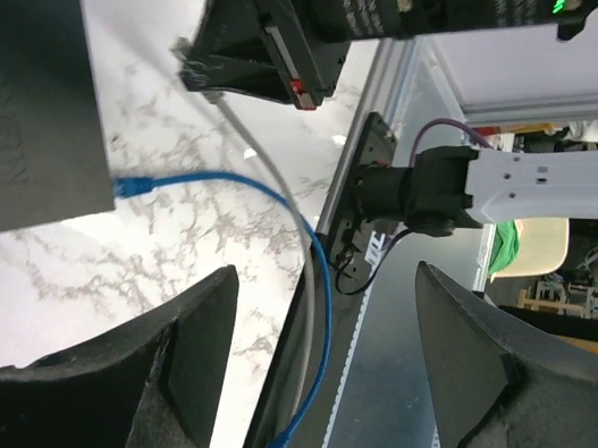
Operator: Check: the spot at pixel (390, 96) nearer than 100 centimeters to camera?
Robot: yep
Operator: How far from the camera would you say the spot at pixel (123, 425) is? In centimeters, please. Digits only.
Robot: 7.0
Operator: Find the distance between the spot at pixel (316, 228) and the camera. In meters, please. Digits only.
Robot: 0.479
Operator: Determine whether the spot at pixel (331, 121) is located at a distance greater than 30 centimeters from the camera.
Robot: yep
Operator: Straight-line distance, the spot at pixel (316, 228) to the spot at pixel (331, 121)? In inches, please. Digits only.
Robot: 4.7
